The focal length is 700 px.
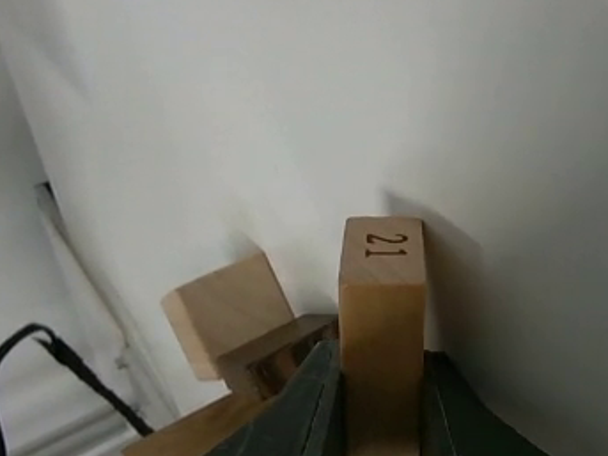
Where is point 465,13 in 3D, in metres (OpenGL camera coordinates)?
(0.023, 0.031, -0.100)

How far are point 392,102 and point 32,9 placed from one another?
1.011 feet

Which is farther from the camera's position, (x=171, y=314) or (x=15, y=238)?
(x=15, y=238)

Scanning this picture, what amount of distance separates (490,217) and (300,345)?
0.09 meters

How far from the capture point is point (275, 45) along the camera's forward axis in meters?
0.16

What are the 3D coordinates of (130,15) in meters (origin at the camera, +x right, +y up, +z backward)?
(-0.056, 0.069, -0.238)

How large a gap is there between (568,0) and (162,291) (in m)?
0.31

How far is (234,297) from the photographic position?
0.696 ft

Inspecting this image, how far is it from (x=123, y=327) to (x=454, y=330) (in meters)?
0.46

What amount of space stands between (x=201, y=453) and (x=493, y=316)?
0.13 m

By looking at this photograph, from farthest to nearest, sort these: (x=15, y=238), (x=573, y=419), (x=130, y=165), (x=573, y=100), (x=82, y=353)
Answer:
(x=82, y=353), (x=15, y=238), (x=130, y=165), (x=573, y=419), (x=573, y=100)

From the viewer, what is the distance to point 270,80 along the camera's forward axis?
166 millimetres

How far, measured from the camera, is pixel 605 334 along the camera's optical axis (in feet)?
0.32

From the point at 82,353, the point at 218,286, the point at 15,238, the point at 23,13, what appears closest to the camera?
the point at 218,286

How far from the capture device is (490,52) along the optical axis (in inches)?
3.90

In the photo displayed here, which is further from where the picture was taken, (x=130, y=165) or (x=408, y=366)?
(x=130, y=165)

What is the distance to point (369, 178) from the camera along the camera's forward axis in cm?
14.2

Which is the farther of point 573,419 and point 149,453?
point 149,453

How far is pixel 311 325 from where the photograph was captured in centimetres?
19.0

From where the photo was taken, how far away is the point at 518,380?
0.12m

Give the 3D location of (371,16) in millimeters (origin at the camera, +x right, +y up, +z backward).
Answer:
(12, 36, -121)

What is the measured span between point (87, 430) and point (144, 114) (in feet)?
2.23

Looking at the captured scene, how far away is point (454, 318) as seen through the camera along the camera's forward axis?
0.437 ft
